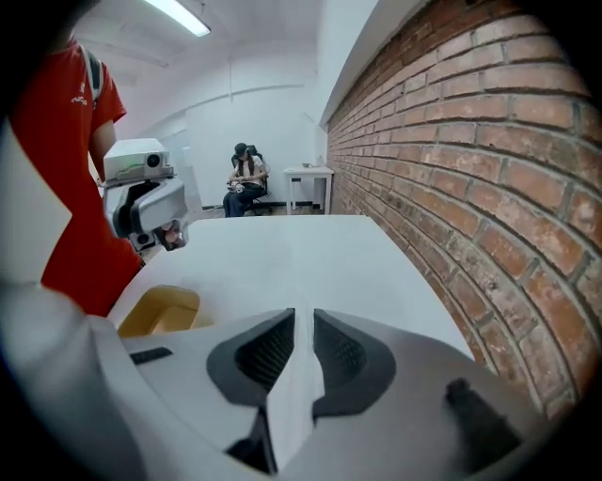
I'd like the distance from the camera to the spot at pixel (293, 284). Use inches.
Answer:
9 in.
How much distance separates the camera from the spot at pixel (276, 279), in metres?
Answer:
0.23 m.
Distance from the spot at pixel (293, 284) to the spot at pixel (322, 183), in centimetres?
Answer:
248 cm.
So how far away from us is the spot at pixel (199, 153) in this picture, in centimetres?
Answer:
217 cm.
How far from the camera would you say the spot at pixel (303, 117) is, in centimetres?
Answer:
191 cm.
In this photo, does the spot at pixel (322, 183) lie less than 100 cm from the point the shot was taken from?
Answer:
No.
